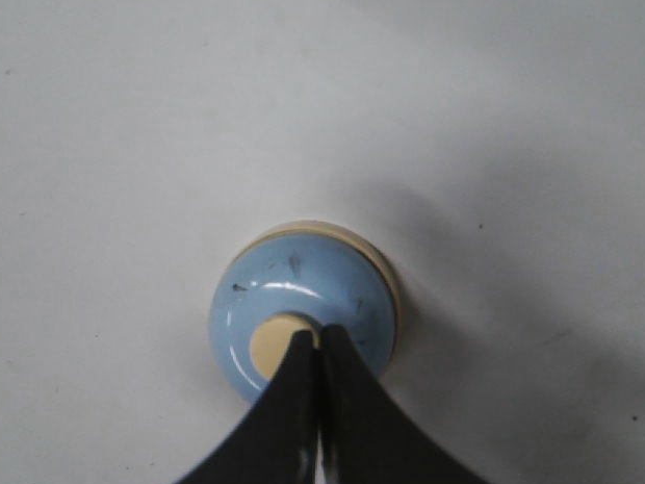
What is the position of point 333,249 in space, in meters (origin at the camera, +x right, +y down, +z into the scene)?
(0.003, 0.002, 0.154)

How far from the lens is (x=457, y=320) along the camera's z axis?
0.583 feet

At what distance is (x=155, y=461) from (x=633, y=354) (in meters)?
0.174

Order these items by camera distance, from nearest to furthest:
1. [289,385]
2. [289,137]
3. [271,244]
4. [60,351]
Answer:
1. [289,385]
2. [271,244]
3. [289,137]
4. [60,351]

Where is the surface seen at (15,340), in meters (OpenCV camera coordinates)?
(-0.119, 0.038, 0.199)

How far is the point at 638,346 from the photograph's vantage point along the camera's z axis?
17.1cm

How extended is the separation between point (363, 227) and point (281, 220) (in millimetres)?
29

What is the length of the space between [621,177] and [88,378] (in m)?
0.200

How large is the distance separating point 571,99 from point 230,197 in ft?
0.384

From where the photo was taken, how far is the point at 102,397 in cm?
19.7

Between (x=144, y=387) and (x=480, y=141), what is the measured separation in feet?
0.493

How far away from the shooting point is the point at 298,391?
86mm

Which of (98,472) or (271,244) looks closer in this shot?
(271,244)

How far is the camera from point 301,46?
17.3 centimetres

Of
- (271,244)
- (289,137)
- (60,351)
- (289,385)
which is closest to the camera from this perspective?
(289,385)

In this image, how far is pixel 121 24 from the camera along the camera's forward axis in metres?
0.179

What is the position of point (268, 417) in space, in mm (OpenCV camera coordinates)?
(-8, 27, 79)

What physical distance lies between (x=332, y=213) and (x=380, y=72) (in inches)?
1.97

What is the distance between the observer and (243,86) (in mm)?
177

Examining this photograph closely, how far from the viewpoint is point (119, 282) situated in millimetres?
191

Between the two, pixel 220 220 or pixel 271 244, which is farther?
pixel 220 220

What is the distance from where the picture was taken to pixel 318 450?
0.301 ft

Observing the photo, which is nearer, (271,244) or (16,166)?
(271,244)
